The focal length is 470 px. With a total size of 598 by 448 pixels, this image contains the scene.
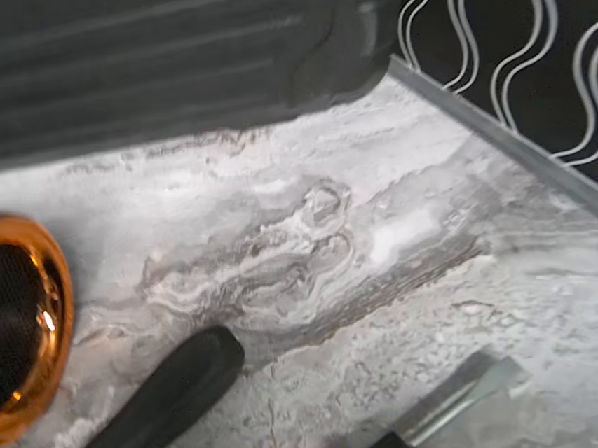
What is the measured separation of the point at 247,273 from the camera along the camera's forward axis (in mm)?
202

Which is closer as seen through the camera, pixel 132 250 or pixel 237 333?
pixel 237 333

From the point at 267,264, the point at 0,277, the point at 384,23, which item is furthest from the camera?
the point at 384,23

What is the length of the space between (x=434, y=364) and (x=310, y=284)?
0.053 m

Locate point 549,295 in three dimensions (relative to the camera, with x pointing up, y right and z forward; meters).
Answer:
(-0.024, 0.090, 0.191)

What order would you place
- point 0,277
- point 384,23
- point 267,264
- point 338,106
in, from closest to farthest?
point 0,277, point 267,264, point 384,23, point 338,106

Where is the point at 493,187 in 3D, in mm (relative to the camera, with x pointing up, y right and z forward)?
(16, 84, 227)

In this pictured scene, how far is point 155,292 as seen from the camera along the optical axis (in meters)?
0.199

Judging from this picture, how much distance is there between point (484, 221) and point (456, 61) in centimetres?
10.1

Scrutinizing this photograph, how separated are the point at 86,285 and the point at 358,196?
13.1cm

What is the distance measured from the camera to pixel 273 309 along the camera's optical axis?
0.191 m

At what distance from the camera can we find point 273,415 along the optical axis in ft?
0.544

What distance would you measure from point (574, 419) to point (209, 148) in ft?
0.612

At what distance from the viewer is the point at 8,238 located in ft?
0.507

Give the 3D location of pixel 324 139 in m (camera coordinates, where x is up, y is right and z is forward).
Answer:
(0.042, 0.011, 0.252)

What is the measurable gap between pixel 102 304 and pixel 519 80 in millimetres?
223

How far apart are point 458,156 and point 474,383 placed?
107mm

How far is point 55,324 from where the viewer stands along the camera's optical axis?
7.06 inches

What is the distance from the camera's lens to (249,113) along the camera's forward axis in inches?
9.76

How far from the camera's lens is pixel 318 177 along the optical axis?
0.236 m

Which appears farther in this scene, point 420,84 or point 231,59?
point 420,84

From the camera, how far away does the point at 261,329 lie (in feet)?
0.610

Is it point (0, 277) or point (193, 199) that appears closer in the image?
point (0, 277)
